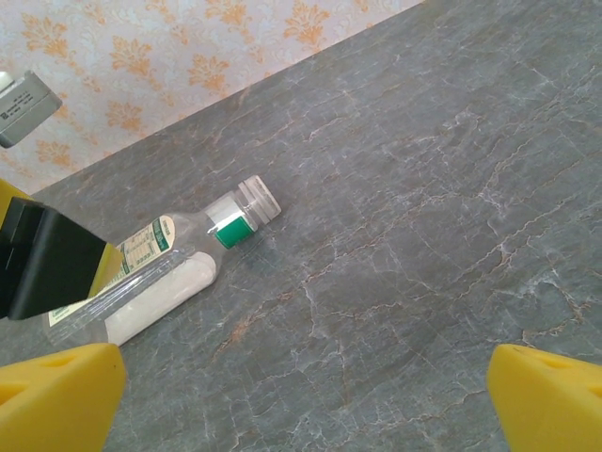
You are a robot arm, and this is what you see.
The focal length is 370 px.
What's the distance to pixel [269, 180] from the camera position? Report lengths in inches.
14.5 inches
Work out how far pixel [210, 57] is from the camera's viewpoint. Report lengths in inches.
18.5 inches
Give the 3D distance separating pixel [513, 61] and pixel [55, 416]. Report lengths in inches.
15.2 inches
